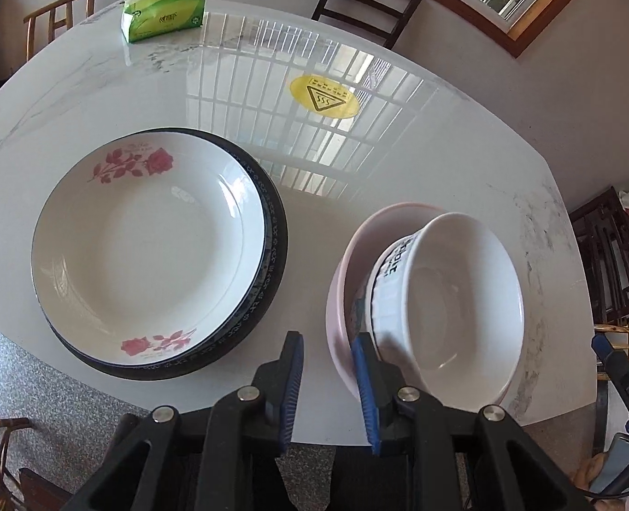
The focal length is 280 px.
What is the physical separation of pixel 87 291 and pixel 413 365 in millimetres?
197

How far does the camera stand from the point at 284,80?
1.036 feet

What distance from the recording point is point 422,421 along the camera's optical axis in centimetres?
6.1

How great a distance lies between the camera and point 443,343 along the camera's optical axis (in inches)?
6.55

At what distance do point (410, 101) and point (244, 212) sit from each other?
1.228 feet

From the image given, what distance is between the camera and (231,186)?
0.631 feet

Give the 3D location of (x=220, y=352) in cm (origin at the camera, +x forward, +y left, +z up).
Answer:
(14.9, 5.4, -5.5)

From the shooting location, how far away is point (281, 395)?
0.252ft

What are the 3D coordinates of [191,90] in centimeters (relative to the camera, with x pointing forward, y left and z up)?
(26.3, 14.4, 19.1)

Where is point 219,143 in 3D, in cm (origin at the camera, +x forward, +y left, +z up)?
(19.9, 7.4, 8.7)

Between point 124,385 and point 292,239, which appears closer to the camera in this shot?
point 124,385

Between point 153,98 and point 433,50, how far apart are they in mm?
1131

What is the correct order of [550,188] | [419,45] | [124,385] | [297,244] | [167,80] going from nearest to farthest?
1. [124,385]
2. [297,244]
3. [167,80]
4. [550,188]
5. [419,45]

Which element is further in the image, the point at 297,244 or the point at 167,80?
the point at 167,80

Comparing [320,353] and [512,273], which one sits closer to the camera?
[512,273]

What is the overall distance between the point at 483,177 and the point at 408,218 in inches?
12.20

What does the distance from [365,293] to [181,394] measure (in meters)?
0.136

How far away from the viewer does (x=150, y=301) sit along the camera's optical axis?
159mm

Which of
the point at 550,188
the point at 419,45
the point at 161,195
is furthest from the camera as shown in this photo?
the point at 419,45

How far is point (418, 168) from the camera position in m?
0.324

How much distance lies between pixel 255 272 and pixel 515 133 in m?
0.796

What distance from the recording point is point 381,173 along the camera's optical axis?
29.4 cm

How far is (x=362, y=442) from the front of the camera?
17.9 centimetres
